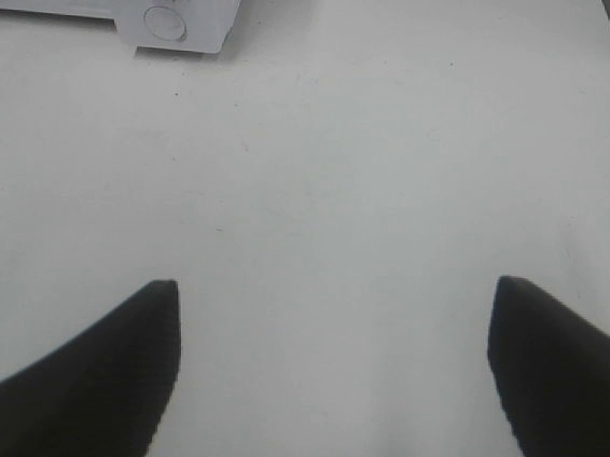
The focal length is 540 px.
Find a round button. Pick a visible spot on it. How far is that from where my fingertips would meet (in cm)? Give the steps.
Where the fingertips would meet: at (336, 317), depth ≈ 12.0 cm
Round button: at (165, 23), depth ≈ 47.9 cm
Ahead = object depth - fingertip depth = 47.9 - 12.0 = 35.9 cm
Right of the fingertips ≈ -15.1 cm
Down from the fingertips ≈ -16.8 cm
Total distance = √(ahead² + right² + down²) = √(35.9² + (-15.1)² + (-16.8)²) = 42.4 cm
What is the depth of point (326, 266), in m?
0.392
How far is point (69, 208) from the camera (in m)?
0.415
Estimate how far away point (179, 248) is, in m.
0.398
